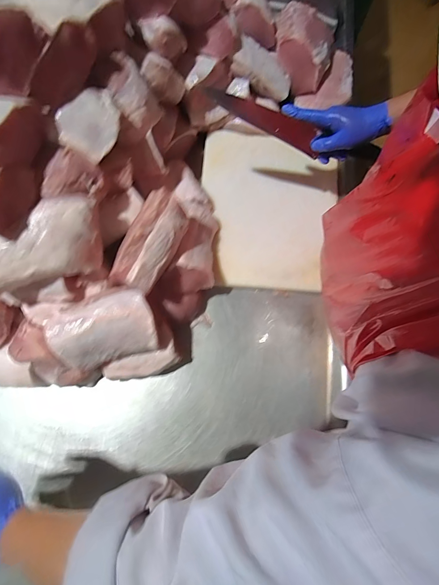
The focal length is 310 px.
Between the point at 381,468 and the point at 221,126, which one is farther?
the point at 221,126

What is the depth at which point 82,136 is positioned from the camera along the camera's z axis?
465mm

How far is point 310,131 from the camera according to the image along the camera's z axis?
1.782 ft

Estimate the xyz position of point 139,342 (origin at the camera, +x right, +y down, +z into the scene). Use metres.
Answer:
(-0.136, 0.086, 0.525)

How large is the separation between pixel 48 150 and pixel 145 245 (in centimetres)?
19.9

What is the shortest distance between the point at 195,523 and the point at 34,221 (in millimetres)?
441

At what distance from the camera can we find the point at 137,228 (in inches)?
19.32

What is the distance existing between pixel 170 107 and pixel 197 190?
0.551 feet

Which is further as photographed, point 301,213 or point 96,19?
point 301,213

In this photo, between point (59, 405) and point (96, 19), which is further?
point (59, 405)

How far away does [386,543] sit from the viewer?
0.143m

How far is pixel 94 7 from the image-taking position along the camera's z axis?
1.476ft

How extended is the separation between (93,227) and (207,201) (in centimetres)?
26.4

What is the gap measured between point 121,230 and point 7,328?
0.911 ft

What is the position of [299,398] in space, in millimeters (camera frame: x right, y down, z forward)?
(165, 217, 633)

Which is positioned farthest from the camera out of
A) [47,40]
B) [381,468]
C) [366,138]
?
[366,138]

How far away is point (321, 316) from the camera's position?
2.151ft

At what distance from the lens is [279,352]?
650 millimetres

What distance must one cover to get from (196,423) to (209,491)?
1.166 feet

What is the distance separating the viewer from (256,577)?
190 millimetres

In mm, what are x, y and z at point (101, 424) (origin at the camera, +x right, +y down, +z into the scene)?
(-232, 259, 607)

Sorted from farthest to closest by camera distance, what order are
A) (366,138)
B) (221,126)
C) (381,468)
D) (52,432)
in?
(221,126)
(52,432)
(366,138)
(381,468)

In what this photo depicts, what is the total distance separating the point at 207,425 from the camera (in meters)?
0.605
